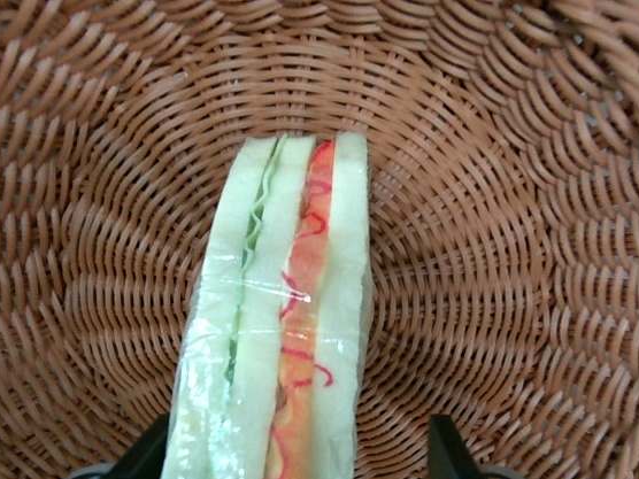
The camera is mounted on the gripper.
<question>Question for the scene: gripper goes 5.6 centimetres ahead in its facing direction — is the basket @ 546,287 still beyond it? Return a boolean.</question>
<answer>False</answer>
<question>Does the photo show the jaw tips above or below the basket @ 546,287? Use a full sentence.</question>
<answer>The jaw tips appear below the basket @ 546,287 in the photo.</answer>
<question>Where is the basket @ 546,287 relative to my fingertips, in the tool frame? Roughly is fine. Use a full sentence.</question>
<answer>In the end effector's own frame, reaching the basket @ 546,287 takes a move of 10 centimetres to the right, 4 centimetres up and 3 centimetres forward.</answer>
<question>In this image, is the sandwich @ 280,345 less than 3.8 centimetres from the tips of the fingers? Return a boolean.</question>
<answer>False</answer>
